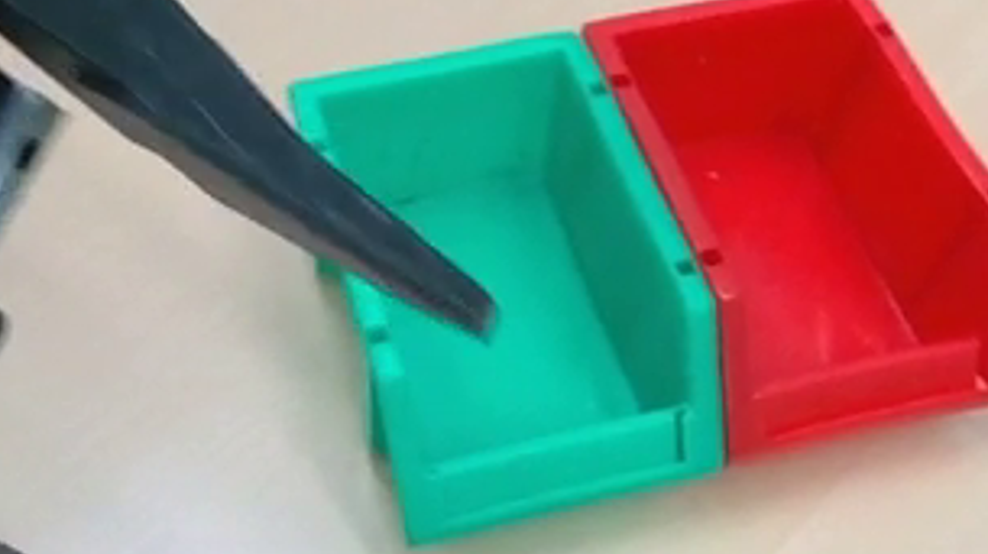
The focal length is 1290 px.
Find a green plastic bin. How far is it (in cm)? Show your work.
Position in the image: (503, 150)
Endpoints: (467, 52), (573, 503)
Span in the image = √((573 − 467)² + (503 − 52)²) = 463 px
True span ≈ 18.2 cm
Distance from the camera = focal length × true span / span in the image = 1290 × 18.2 / 463 = 50.7 cm
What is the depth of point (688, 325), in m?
0.445
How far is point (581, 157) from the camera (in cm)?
50.6
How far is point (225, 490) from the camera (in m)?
0.500
